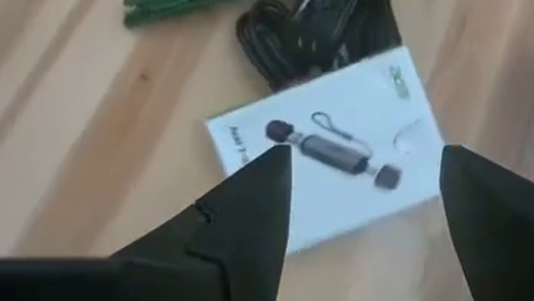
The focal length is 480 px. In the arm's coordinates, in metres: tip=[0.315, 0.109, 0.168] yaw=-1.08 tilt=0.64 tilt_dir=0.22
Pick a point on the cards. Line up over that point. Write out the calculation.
Cards: pixel (329, 150)
Spot straight below the gripper: (280, 188)
Offset right in the picture ≈ 0.020 m
Offset up in the picture ≈ 0.019 m
Picture right, in the arm's axes = (cos(yaw), sin(yaw)) = (cos(-1.08), sin(-1.08)) = (0.471, -0.882)
Picture up, in the arm's axes = (-sin(yaw), cos(yaw)) = (0.882, 0.471)
Move = offset right · picture right + offset up · picture up = 0.020 · (0.471, -0.882) + 0.019 · (0.882, 0.471) = (0.026, -0.009) m
Goal = tip + move = (0.315, 0.109) + (0.026, -0.009) = (0.341, 0.100) m
Length of the move = √(0.026² + (-0.009)²) = 0.028 m
Lined up before moving (within 0.02 m)? 0.028 ≥ 0.02, so no
